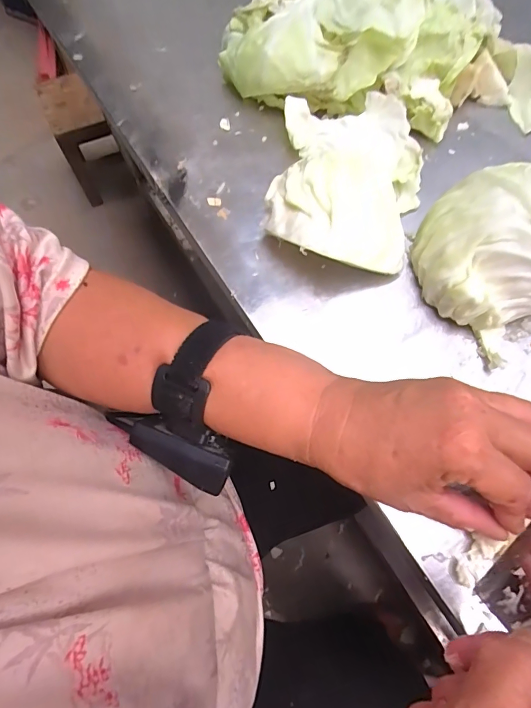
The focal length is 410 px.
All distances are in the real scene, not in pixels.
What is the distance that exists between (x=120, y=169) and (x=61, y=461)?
4.002 feet

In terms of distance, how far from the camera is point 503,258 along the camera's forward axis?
0.25 m

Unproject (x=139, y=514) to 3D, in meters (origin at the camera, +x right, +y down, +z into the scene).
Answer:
(-0.073, 0.093, 0.237)

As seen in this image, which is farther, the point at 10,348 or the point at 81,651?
the point at 10,348

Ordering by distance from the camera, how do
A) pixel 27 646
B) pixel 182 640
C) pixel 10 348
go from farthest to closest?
pixel 182 640
pixel 10 348
pixel 27 646

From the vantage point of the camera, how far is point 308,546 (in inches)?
37.60

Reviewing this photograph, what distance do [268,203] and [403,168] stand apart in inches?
4.62

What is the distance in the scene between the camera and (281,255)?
310mm

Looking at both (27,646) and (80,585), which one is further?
(80,585)

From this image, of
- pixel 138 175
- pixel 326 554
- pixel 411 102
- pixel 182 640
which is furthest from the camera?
pixel 138 175

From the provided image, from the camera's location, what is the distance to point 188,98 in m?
0.36

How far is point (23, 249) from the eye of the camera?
240 mm

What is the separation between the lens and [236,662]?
342mm

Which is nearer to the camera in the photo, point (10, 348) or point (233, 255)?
point (10, 348)

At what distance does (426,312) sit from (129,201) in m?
1.24

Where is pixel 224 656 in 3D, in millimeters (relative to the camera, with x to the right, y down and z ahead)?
(-34, 249, 334)

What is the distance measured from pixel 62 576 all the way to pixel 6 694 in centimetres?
4.1

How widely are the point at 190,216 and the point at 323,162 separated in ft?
0.36

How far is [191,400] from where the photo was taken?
0.770 ft

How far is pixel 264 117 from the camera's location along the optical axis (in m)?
0.36

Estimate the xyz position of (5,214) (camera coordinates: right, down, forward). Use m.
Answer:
(-0.160, -0.086, 0.250)

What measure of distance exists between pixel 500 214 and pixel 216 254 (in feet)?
0.63

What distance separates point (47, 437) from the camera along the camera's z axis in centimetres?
20.8
